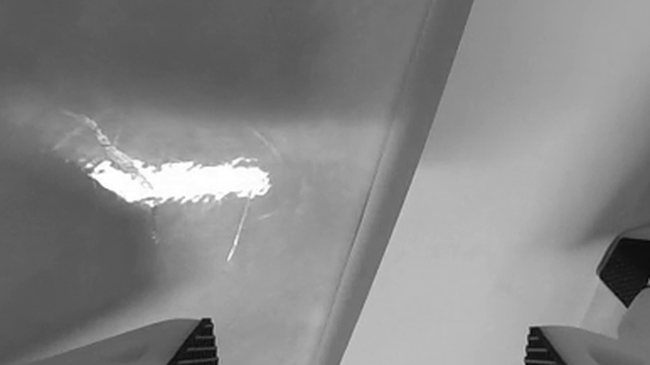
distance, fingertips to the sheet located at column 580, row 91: 8 cm.
